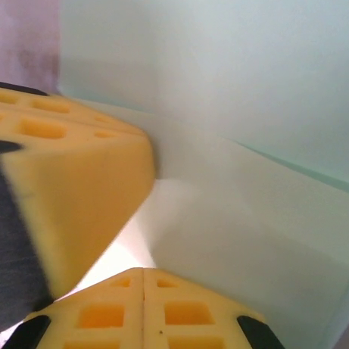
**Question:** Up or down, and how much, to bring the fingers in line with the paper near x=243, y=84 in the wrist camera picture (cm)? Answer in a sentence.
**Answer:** I'd say 6.2 centimetres up.

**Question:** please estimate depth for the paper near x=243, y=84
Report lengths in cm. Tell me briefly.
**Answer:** 6.0 centimetres from the camera.

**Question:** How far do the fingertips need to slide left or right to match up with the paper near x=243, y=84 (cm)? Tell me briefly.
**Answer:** 1.9 centimetres to the right.

